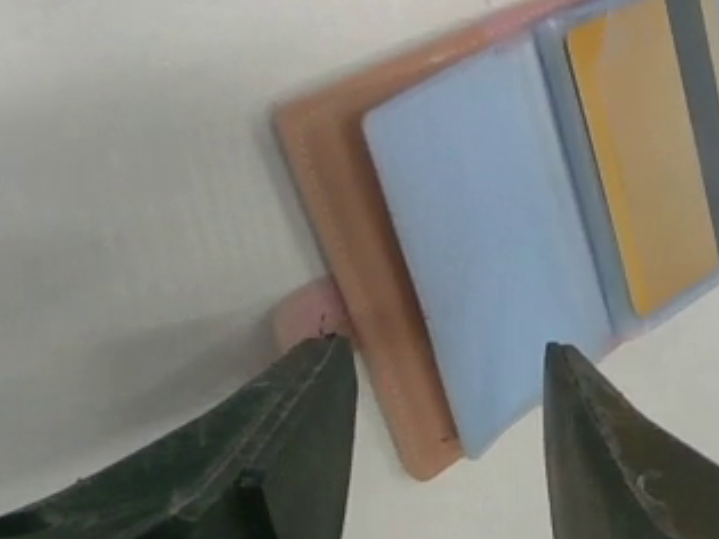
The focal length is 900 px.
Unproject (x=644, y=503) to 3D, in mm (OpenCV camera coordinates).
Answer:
(25, 21, 77)

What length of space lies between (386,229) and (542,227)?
0.044 m

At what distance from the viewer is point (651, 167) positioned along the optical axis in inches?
9.64

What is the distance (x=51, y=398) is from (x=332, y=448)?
79 millimetres

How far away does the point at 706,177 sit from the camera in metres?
0.255

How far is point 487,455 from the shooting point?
0.247 meters

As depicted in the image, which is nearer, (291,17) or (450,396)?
(291,17)

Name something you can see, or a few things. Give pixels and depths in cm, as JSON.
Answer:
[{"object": "striped card", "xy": [656, 145], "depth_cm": 24.4}, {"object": "card holder", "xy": [530, 188], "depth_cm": 22.7}]

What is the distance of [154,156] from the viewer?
19.2 cm

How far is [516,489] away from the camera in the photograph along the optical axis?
10.03 inches

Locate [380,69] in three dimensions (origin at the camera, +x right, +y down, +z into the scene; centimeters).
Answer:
(0.5, -4.7, 21.2)

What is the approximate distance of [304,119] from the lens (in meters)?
0.204

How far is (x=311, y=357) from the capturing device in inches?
5.15

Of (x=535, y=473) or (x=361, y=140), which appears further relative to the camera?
(x=535, y=473)

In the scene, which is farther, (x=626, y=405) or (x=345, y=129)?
(x=345, y=129)

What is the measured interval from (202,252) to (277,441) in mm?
105

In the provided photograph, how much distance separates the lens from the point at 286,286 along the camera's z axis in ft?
0.692

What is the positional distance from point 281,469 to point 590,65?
164mm
